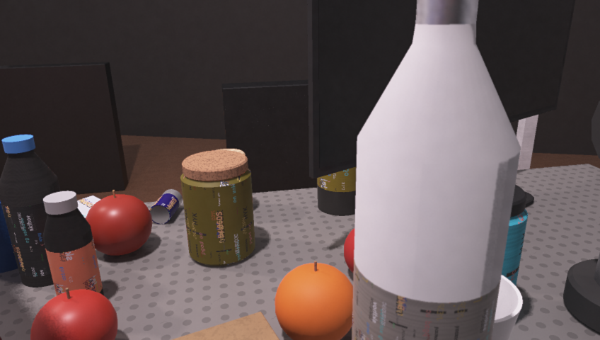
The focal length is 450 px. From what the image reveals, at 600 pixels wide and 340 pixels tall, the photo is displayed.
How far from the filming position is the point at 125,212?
567 mm

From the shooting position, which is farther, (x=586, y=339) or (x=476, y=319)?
(x=586, y=339)

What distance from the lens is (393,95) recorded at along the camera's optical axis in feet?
0.772

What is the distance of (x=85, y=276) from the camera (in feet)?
1.550

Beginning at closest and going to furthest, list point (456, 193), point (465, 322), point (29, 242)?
point (456, 193) < point (465, 322) < point (29, 242)

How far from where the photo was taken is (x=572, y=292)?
46.2cm

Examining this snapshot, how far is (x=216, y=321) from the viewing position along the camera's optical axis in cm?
46.6

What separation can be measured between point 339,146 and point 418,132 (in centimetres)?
32.5

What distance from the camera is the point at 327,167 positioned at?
0.543 metres

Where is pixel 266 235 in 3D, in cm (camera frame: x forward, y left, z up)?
(64.2, 4.8, -9.4)

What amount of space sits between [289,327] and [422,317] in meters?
0.189

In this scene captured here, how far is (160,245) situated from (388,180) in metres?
0.467

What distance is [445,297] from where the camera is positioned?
0.782 feet

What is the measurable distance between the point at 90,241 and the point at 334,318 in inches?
10.57

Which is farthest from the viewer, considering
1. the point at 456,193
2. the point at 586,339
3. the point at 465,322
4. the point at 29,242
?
the point at 29,242

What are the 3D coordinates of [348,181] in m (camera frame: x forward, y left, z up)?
(0.680, -0.073, -0.018)

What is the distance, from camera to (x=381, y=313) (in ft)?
0.847

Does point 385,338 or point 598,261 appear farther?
point 598,261

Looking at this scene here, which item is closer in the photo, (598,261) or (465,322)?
(465,322)

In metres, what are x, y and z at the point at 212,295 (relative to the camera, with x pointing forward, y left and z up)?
(0.509, 0.099, -0.142)

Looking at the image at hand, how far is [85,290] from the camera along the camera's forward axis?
16.36 inches

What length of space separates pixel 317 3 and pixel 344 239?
1.035 ft

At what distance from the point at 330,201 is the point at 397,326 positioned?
444mm
